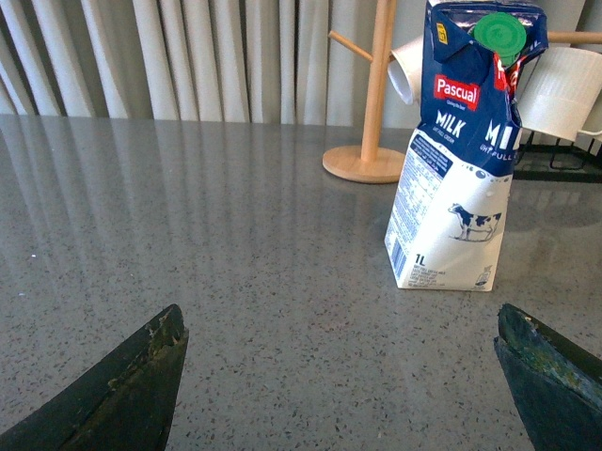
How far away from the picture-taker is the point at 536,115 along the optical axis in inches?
18.21

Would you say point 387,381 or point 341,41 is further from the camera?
point 341,41

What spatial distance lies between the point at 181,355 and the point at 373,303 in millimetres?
205

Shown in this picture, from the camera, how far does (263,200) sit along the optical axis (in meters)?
0.43

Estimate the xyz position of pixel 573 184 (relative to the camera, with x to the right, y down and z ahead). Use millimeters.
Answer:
(383, -65, 522)

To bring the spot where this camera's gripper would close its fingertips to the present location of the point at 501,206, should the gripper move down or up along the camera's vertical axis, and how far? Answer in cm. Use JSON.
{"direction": "up", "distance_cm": 3.7}

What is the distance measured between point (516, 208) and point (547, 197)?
71 millimetres

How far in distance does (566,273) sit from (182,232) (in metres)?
0.35

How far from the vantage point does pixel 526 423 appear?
88mm

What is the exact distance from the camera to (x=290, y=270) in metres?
0.31

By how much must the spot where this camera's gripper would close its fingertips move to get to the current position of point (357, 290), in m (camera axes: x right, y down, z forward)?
(0.035, 0.025, 0.190)

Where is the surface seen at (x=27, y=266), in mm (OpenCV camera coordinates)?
(-222, 29, 302)

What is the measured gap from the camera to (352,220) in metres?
0.40

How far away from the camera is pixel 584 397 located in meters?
0.07

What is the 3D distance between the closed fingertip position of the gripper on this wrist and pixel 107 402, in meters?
0.06

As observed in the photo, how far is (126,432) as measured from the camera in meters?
0.07

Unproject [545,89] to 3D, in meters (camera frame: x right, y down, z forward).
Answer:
(0.298, -0.173, 0.454)

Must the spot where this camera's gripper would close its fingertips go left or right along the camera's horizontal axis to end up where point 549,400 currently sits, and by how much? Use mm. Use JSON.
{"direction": "right", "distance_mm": 45}

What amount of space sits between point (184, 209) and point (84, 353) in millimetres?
203

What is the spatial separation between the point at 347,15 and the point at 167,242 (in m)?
0.51

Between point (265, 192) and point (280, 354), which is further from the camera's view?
point (265, 192)

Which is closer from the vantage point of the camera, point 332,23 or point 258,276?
point 258,276

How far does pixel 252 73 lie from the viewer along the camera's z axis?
0.69 metres

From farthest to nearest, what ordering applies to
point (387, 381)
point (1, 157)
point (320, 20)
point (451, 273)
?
point (320, 20) > point (1, 157) > point (451, 273) > point (387, 381)

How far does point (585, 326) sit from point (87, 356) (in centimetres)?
33.8

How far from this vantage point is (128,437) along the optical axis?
0.07 meters

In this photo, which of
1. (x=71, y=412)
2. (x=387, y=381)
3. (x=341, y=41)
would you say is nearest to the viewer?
(x=71, y=412)
